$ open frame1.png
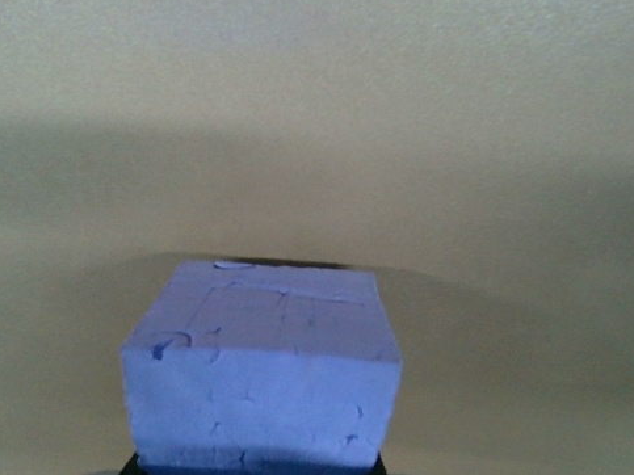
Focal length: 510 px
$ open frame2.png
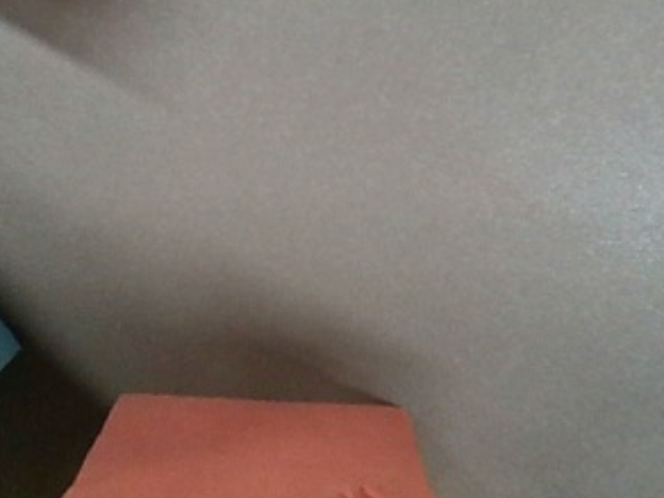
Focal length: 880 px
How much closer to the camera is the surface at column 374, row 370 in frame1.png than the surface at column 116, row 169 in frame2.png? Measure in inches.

2.4 inches.

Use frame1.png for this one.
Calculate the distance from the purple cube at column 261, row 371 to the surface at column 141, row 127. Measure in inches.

3.8 inches.

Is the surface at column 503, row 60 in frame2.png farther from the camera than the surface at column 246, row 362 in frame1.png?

Yes.

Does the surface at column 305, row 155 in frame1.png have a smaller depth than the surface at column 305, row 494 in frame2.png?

No.

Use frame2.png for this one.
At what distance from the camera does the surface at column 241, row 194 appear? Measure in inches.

7.0 inches.

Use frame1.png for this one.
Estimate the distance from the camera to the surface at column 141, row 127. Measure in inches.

6.6 inches.

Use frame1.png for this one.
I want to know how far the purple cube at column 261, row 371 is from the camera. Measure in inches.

4.6 inches.

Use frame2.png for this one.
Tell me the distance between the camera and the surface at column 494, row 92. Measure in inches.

7.0 inches.

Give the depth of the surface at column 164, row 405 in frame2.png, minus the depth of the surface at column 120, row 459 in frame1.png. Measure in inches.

-1.3 inches.

